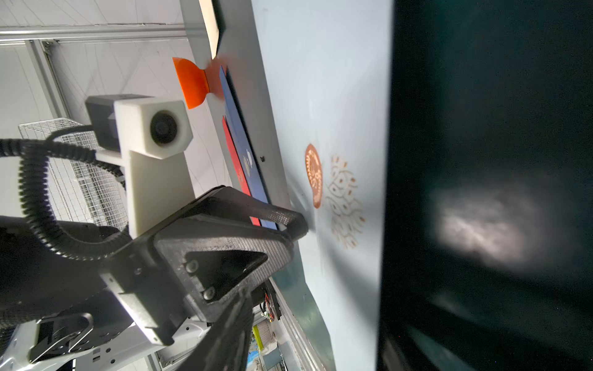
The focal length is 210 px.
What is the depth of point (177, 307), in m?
0.141
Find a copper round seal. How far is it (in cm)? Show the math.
Location: (311, 157)
Edges: (310, 144), (319, 206)
Size in the image = sqrt((319 - 310)**2 + (206 - 144)**2) = 63 px
Real size ~ 3.2 cm
Distance from the camera = focal length * real size / size in the image = 210 * 3.2 / 63 = 10.7 cm
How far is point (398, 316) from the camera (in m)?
0.078
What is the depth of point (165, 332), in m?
0.139
